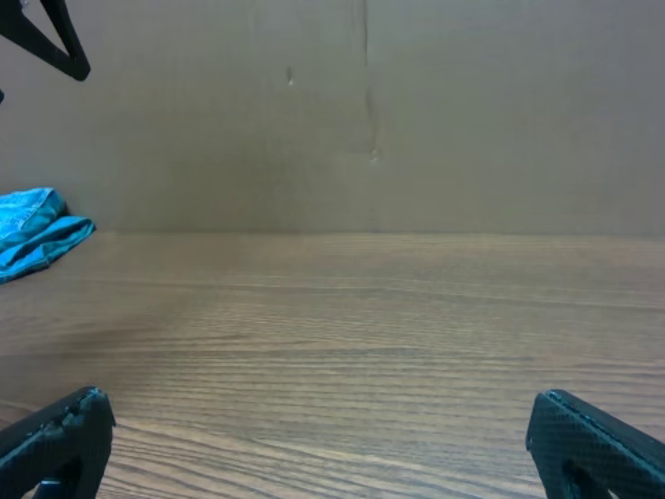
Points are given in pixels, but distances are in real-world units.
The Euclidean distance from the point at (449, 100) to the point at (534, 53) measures 4.0 inches.
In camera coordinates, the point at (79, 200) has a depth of 29.4 inches.
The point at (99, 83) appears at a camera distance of 25.0 inches.
